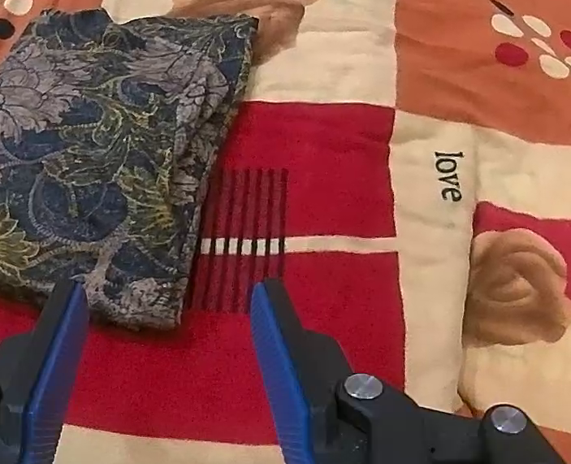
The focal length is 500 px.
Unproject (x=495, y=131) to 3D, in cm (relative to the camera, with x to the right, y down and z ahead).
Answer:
(19.7, -8.4, 42.7)

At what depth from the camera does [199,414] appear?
27.1 centimetres

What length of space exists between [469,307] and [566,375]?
9.9cm

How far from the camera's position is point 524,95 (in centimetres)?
42.8

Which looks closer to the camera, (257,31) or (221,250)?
(221,250)

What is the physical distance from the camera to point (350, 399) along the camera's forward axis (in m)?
0.083

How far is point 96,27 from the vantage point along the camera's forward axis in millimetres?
416

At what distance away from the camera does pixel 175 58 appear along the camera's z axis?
39.5cm

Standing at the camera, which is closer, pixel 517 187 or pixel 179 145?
pixel 179 145

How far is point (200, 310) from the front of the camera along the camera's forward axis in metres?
0.307

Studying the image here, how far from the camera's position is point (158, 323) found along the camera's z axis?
0.283m

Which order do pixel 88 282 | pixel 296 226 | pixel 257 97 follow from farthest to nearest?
pixel 257 97 > pixel 296 226 > pixel 88 282

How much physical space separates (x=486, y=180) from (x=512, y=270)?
0.083m

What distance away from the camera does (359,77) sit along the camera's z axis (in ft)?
1.358

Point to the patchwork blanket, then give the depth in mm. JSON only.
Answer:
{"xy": [457, 10], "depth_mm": 446}

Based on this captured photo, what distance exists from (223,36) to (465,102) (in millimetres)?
229

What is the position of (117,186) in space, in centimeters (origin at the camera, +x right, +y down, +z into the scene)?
(-11.0, -2.9, 31.4)

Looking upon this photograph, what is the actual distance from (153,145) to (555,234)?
330mm
